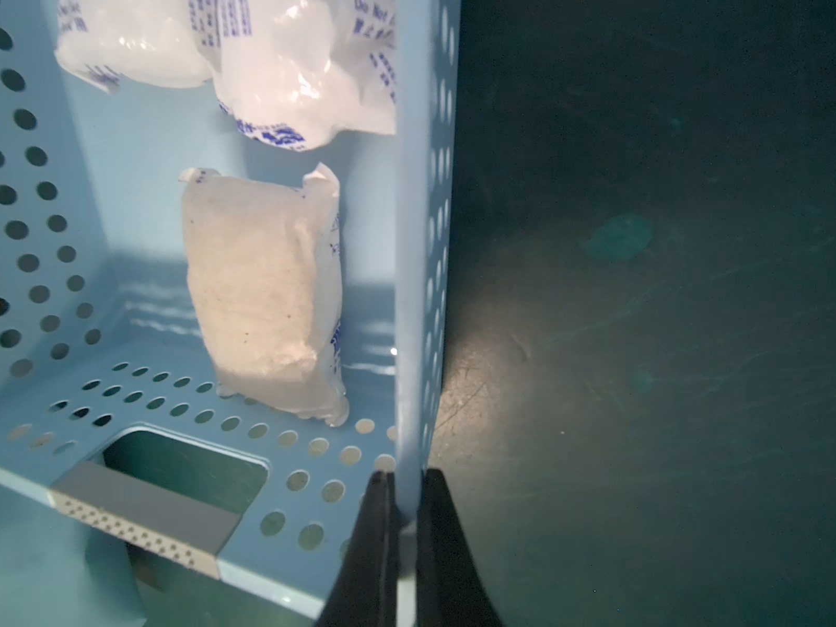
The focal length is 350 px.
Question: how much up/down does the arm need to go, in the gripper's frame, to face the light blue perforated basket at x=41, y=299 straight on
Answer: 0.012 m up

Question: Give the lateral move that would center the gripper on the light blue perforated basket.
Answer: 0.168 m to the left

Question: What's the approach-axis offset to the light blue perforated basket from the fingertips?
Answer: 0.085 m

